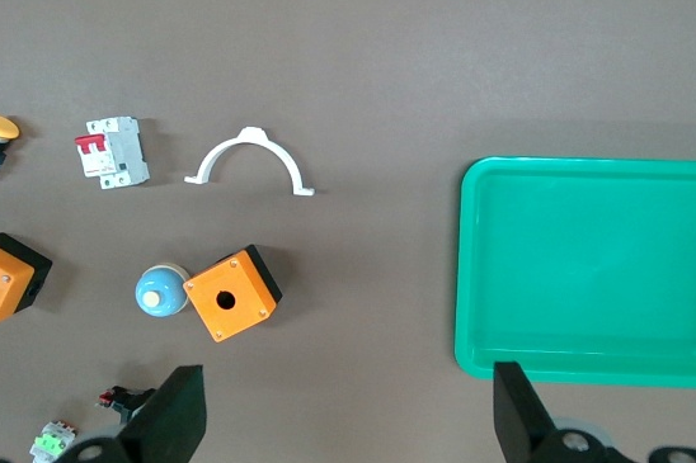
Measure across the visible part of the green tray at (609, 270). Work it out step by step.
Actual span ≈ 25.9 cm
Edges: (606, 384), (615, 161)
Apparent span = √((615 − 606)² + (384 − 161)²) = 223 px
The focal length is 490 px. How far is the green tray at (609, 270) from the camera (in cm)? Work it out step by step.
Depth = focal length × actual span ÷ apparent span = 490 × 25.9 ÷ 223 = 56.9 cm
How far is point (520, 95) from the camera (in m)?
0.549
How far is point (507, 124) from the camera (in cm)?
55.5
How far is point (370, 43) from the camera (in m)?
0.550
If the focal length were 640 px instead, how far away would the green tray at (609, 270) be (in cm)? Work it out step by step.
Depth = focal length × actual span ÷ apparent span = 640 × 25.9 ÷ 223 = 74.3 cm
